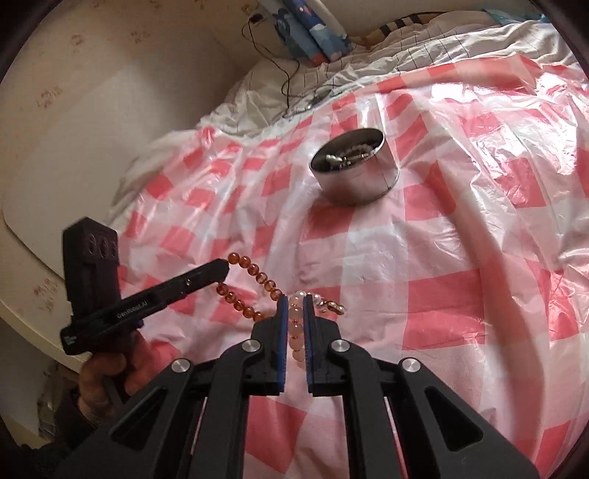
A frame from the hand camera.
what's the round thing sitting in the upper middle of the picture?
it's a shiny metal cup or bowl with something inside it.
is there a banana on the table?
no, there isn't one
In this image, is the spot at pixel column 233, row 64 over 70 cm away from the camera? Reply YES or NO.
YES
Need the farther of the spot at pixel column 336, row 149 and the spot at pixel column 354, row 98 from the camera.
The spot at pixel column 354, row 98
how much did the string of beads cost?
can't tell what the beads cost from a photo.
Please report the distance between the lens and the red-and-white checked plastic sheet @ column 442, row 295.
13.0 cm
In this picture, how far from the camera is the spot at pixel column 201, row 398?
6.0 cm
